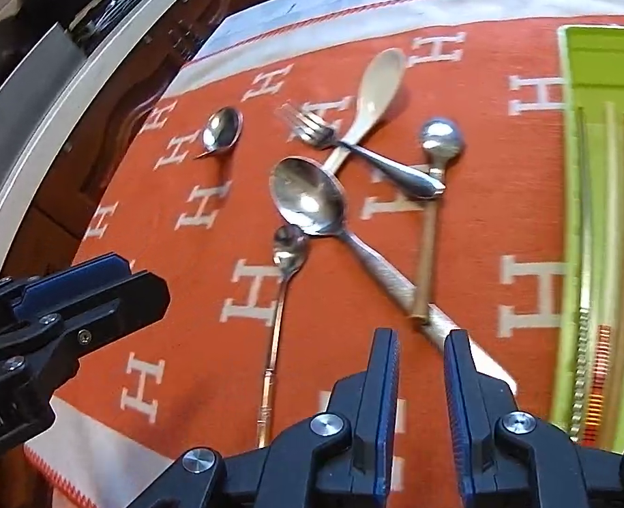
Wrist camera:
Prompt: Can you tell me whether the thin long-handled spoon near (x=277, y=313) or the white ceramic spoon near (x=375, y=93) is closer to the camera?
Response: thin long-handled spoon

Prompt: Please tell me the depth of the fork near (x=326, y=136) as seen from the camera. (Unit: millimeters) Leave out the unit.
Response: 309

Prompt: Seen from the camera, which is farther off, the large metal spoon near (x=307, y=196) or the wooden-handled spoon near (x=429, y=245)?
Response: large metal spoon

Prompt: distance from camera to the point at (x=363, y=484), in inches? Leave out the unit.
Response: 2.7

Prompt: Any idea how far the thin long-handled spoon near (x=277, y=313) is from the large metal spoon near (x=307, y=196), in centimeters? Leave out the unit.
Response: 7.6

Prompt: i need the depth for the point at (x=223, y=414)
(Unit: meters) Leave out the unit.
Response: 0.239

